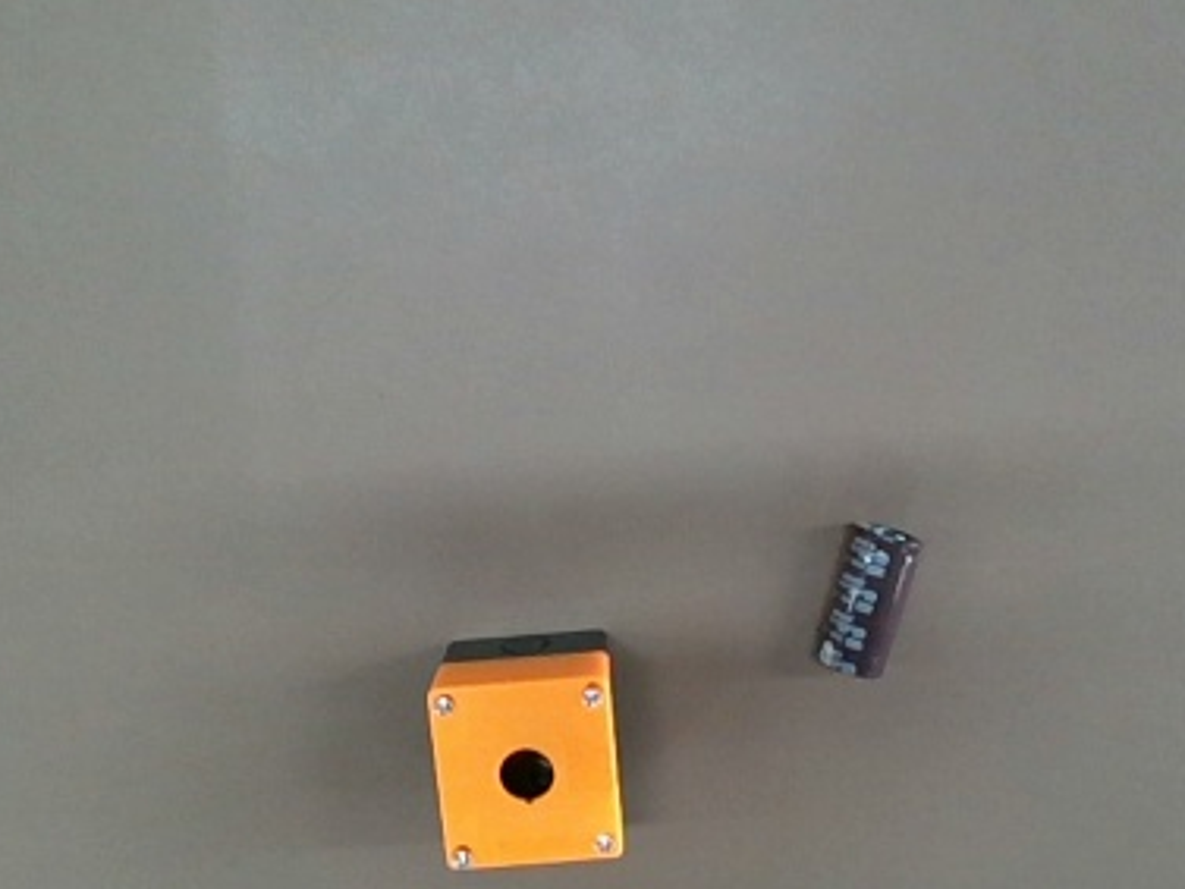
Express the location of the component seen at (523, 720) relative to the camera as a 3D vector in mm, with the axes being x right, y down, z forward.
(-35, 88, 481)
